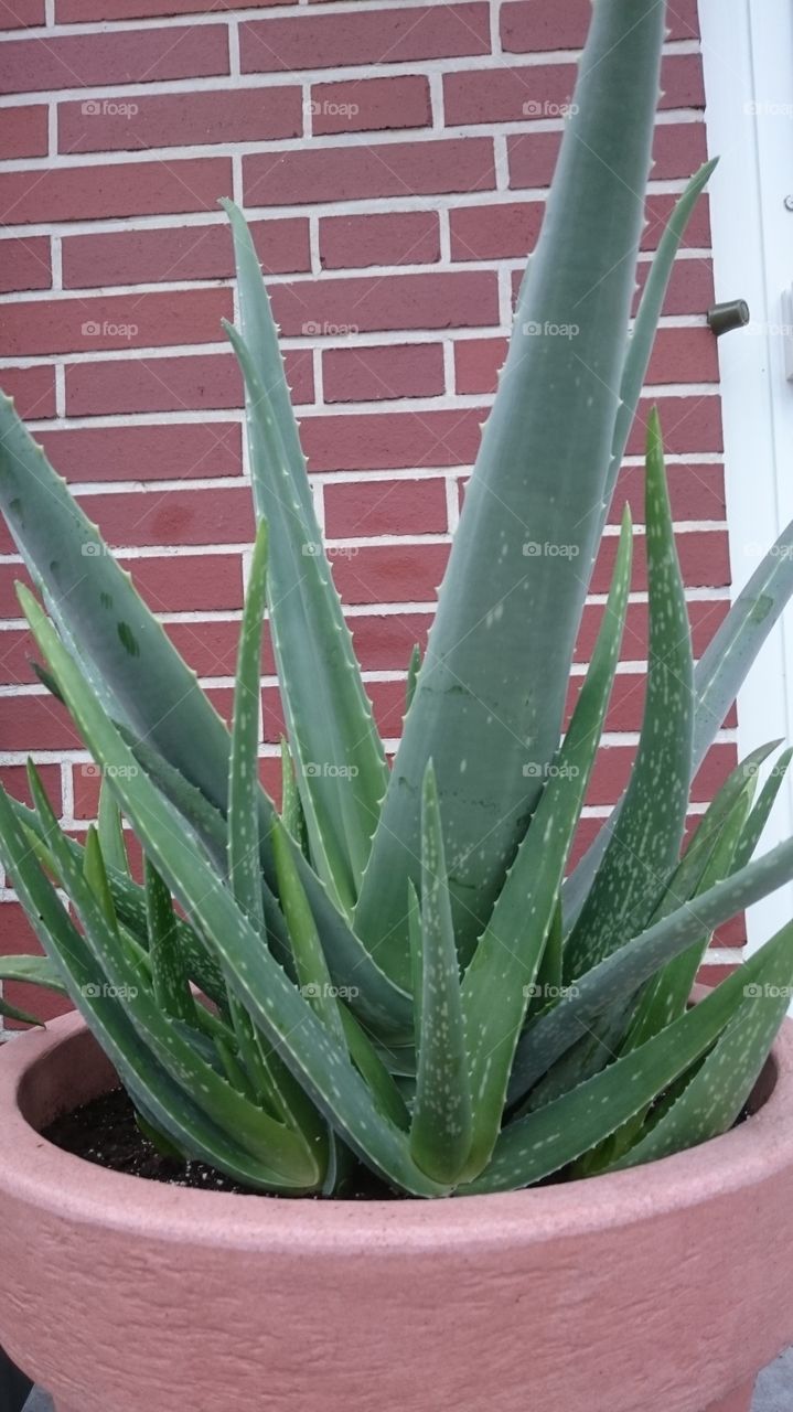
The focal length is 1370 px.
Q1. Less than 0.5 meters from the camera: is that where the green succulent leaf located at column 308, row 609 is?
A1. No

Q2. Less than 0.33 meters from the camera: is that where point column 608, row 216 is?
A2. No

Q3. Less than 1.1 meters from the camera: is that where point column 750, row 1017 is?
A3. Yes

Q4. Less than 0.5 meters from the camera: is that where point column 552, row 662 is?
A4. No

